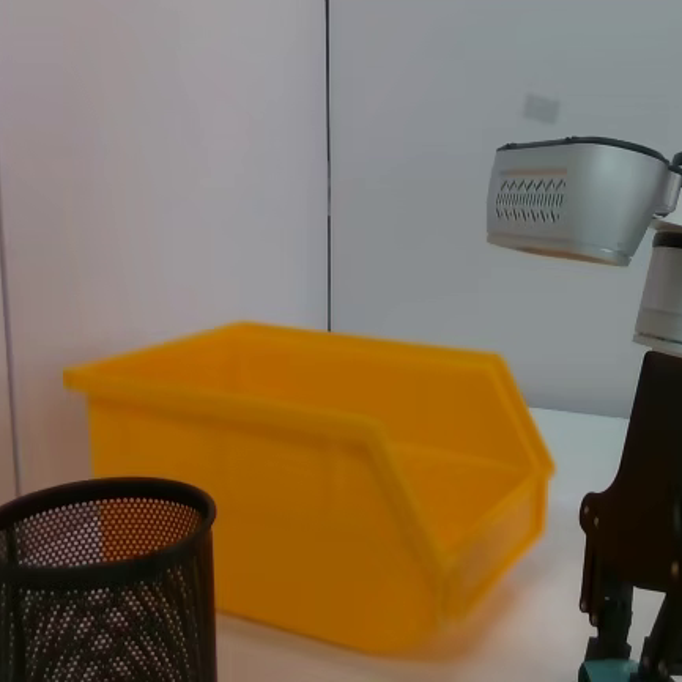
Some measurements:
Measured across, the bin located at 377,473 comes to 0.238 meters.
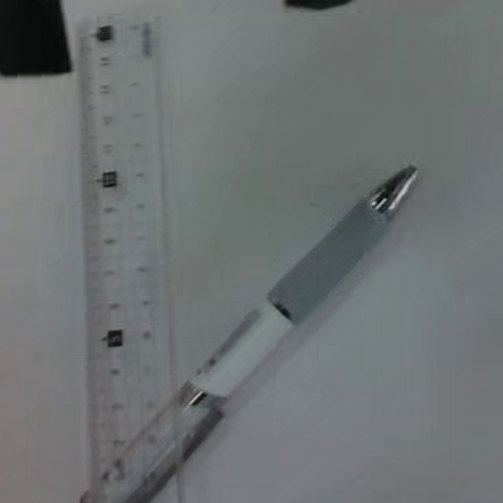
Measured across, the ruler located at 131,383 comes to 0.028 meters.
